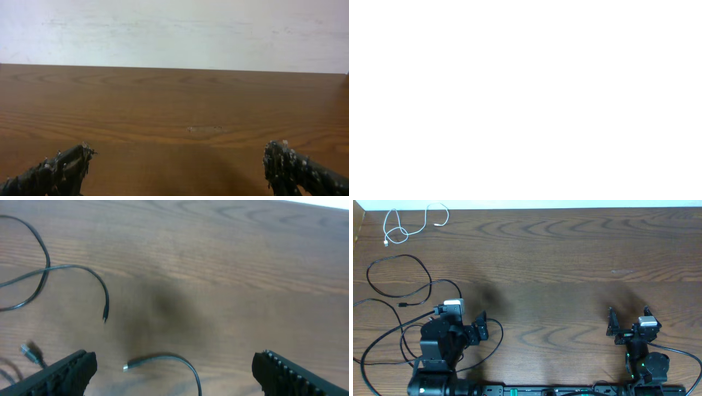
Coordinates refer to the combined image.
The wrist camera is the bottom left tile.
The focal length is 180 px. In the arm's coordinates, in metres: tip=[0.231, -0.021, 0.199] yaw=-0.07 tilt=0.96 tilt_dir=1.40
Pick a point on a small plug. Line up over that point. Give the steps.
Small plug: pixel (126, 366)
Going straight down, the gripper lands at: (154, 382)
Gap right in the picture ≈ -0.046 m
Gap up in the picture ≈ 0.022 m
Picture right, in the arm's axes = (cos(yaw), sin(yaw)) = (cos(-0.07), sin(-0.07)) = (0.998, -0.070)
Picture up, in the arm's axes = (-sin(yaw), cos(yaw)) = (0.070, 0.998)
Move = gap right × picture right + gap up × picture up = -0.046 × (0.998, -0.070) + 0.022 × (0.070, 0.998) = (-0.044, 0.025) m
Target = tip + move = (0.231, -0.021) + (-0.044, 0.025) = (0.187, 0.004) m
Distance to move = √((-0.044)² + 0.025²) = 0.051 m
Lined up before the move (within 0.02 m)? 0.051 ≥ 0.02, so no
